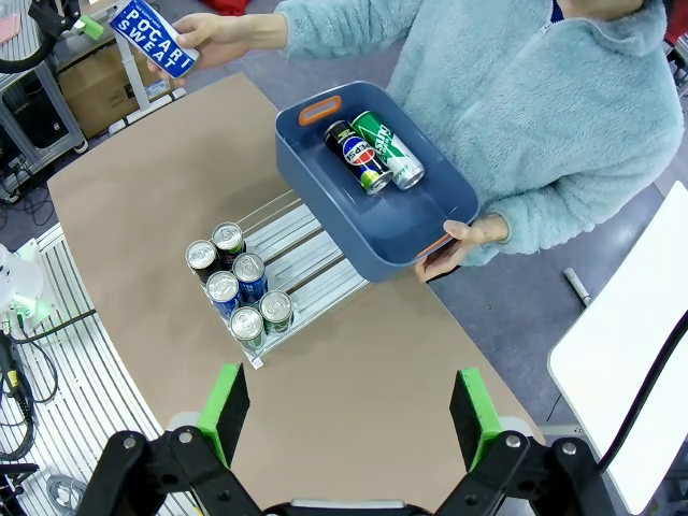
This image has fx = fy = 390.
Between the surface at x=411, y=398 and the surface at x=528, y=281, the one that lies farther from the camera is the surface at x=528, y=281.
distance from the surface at x=312, y=288 to the dispenser at x=306, y=242 is roughly 10 centimeters
Measured from the camera, the closer of the dispenser at x=306, y=242 and the surface at x=589, y=256 is the dispenser at x=306, y=242.
The distance between the lens and the surface at x=544, y=360 is 177 centimeters.
The direct distance between the surface at x=589, y=256 and the surface at x=544, y=360 works out to 77 centimeters.
Relative to the camera, the surface at x=42, y=240 sits at a depth of 83 centimeters.
The surface at x=312, y=288 sits 75 centimeters from the camera.
The Euclidean distance from the surface at x=411, y=398 to the surface at x=29, y=289 measures 92 centimeters.
